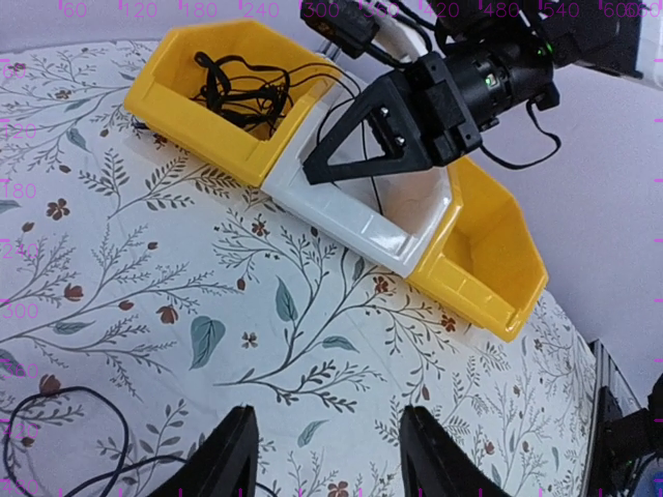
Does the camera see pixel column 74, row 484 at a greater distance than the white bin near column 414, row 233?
No
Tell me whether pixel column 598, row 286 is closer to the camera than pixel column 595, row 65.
No
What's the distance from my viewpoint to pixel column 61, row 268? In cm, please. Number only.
15.9
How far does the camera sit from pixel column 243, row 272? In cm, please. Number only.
22.4
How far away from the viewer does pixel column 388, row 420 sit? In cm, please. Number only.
20.8
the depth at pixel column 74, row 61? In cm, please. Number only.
25.6
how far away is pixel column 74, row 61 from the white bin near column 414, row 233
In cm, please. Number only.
35.9
